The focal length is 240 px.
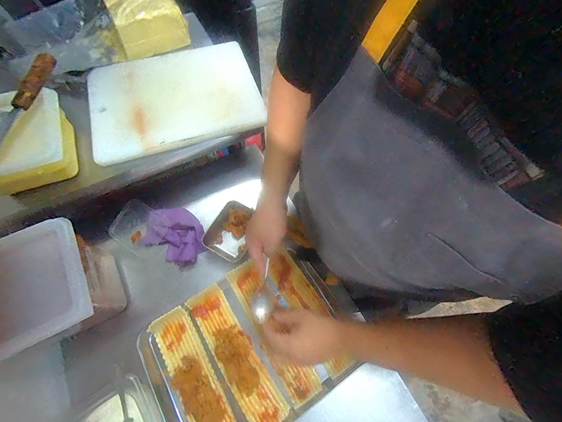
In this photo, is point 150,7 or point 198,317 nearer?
point 198,317

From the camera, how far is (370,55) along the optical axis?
0.204 meters

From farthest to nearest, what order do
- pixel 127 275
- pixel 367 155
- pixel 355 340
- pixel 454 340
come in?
pixel 127 275 → pixel 355 340 → pixel 454 340 → pixel 367 155

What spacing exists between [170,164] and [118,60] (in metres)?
0.329

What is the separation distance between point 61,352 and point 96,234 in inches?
9.81

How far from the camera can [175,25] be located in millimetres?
636

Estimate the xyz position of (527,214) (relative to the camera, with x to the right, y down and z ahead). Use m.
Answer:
(0.148, 0.002, 0.145)

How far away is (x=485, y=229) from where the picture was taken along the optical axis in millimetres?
168

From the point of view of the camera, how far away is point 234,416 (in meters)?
0.482

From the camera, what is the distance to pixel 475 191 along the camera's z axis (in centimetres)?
17.0

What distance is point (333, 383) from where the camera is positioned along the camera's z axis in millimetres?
495

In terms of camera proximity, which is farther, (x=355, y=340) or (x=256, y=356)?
(x=256, y=356)

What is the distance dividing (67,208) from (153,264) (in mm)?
208

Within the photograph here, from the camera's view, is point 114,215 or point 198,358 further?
point 114,215

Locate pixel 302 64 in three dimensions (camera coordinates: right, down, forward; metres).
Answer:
(0.033, -0.224, 0.371)

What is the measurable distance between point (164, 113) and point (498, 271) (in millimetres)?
660

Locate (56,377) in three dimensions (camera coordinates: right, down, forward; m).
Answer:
(-0.412, 0.304, 0.446)

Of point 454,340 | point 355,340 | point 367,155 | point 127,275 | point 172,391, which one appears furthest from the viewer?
point 127,275

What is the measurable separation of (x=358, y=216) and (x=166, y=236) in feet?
1.577

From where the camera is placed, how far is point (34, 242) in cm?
41.1

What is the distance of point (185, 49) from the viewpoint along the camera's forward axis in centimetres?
66.8

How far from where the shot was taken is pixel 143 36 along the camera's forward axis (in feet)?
2.027

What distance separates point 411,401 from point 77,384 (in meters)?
0.666
